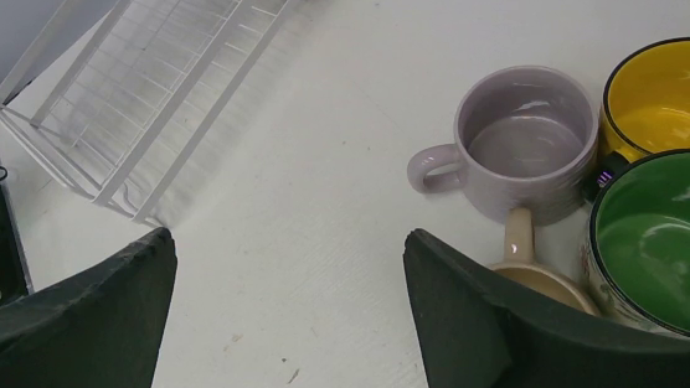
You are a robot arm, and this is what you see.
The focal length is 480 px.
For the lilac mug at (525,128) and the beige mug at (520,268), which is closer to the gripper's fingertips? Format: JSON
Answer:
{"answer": "beige mug"}
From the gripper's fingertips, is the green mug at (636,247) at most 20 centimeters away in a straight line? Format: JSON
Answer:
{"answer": false}
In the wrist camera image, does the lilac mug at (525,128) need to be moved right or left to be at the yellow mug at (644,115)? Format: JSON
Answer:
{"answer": "right"}
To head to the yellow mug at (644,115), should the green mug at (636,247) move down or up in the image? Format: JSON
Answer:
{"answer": "up"}
